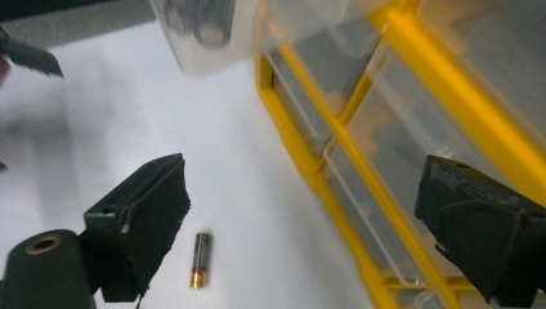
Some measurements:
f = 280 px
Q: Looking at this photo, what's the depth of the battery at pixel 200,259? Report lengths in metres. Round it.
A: 0.27 metres
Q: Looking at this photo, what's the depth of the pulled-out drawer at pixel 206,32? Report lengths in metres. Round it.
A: 0.09 metres
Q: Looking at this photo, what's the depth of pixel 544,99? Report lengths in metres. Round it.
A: 0.09 metres
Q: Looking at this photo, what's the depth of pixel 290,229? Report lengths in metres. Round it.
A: 0.29 metres
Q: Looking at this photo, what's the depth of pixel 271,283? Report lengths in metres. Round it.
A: 0.27 metres
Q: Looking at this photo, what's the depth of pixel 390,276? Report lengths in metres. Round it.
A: 0.23 metres
